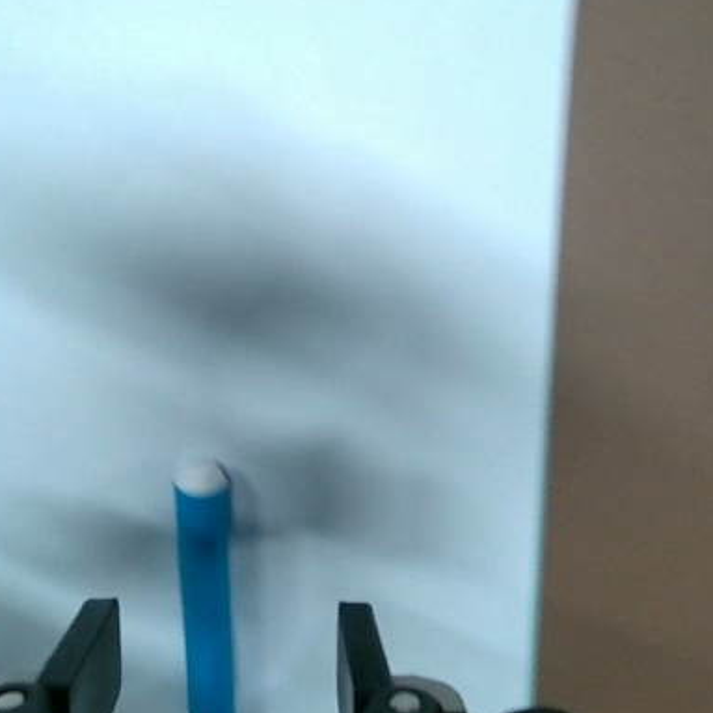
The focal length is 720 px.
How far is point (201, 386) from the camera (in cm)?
21.6
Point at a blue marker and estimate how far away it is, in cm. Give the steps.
Location: (203, 484)
Opposite edges: (185, 643), (232, 640)
Size in the image = √((232 - 185)² + (643 - 640)²) = 47 px
Actual size ≈ 1.5 cm
Distance = focal length × actual size / size in the image = 720 × 1.5 / 47 = 23.0 cm
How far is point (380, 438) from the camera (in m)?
0.220
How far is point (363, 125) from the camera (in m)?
0.195
